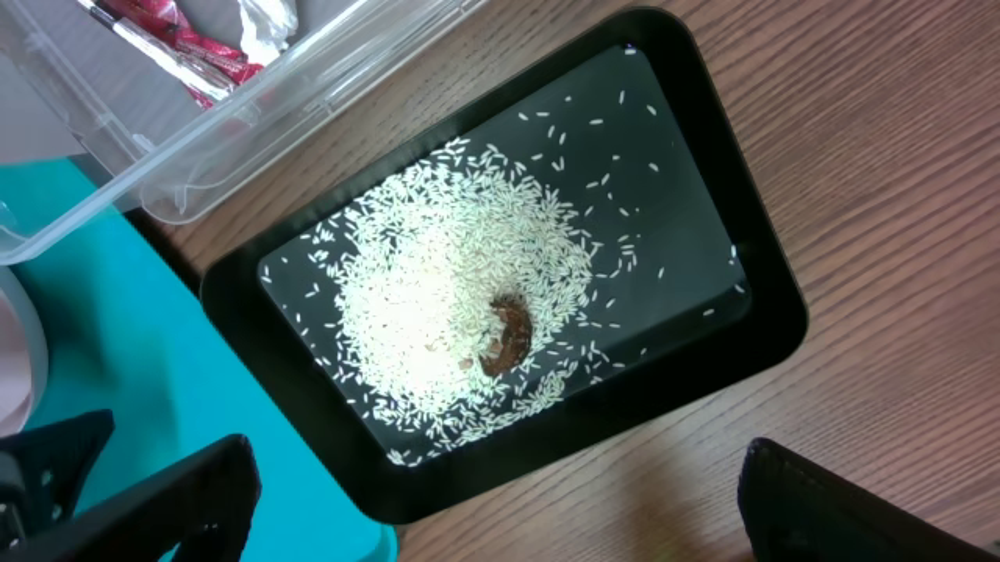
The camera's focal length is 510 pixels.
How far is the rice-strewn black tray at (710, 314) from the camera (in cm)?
27.1
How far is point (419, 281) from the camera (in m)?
0.290
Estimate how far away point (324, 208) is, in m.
0.283
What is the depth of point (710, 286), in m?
0.287
